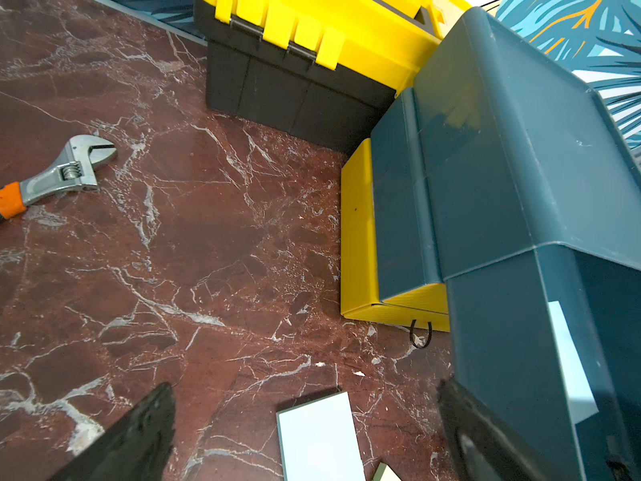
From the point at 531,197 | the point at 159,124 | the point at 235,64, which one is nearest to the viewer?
the point at 531,197

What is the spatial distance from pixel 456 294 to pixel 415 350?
0.657 ft

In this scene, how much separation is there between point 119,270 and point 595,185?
39.0cm

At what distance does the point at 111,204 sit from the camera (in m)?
0.261

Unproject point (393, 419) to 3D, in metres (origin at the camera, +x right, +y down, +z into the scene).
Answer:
(0.082, 0.191, 0.311)

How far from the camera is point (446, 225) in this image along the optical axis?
20.5 cm

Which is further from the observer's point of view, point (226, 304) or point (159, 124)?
point (159, 124)

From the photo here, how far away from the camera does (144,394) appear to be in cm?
22.1

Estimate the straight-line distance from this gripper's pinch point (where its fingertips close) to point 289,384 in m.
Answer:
0.202

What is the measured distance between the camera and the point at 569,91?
10.17 inches

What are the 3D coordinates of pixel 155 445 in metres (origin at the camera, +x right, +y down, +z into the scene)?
(-0.051, 0.060, 0.081)

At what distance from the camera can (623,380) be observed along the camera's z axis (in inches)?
9.43

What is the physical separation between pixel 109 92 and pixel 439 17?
39.9 centimetres

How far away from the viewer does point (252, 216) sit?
0.325 m

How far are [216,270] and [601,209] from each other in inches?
12.37

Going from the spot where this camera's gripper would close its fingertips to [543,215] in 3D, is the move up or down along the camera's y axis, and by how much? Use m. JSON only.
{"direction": "up", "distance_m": 0.062}

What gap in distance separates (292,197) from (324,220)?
0.052m

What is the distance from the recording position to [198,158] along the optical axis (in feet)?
1.049

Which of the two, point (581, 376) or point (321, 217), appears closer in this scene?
point (581, 376)

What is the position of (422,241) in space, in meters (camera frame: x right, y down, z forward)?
(0.081, 0.001, 0.219)

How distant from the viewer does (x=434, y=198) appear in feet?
0.732

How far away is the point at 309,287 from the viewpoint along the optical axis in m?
0.323

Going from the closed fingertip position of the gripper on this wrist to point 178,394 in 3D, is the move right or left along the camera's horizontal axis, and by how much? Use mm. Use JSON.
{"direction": "left", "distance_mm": 121}

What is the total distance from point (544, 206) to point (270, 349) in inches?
9.79

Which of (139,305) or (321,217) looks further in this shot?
(321,217)

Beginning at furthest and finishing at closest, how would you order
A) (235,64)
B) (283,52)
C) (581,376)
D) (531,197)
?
(235,64) > (283,52) > (581,376) > (531,197)

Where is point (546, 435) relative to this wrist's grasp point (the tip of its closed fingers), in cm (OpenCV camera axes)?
(10.9, 3.4, 3.5)
